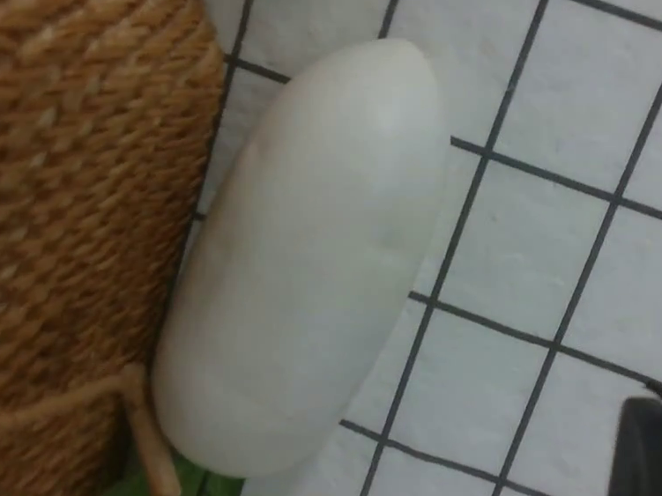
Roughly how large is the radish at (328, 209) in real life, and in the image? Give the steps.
Real span ≈ 12.7 cm
Edges: (209, 469), (407, 41)
Span in the image = √((407 − 209)² + (469 − 41)²) = 472 px
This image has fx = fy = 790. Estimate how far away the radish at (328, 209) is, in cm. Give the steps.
Depth = focal length × real span ÷ span in the image = 790 × 12.7 ÷ 472 = 21.3 cm
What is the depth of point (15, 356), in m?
0.172
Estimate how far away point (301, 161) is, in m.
0.190
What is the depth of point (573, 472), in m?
0.235
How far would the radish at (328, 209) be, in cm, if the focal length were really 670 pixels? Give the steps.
Depth = focal length × real span ÷ span in the image = 670 × 12.7 ÷ 472 = 18.0 cm
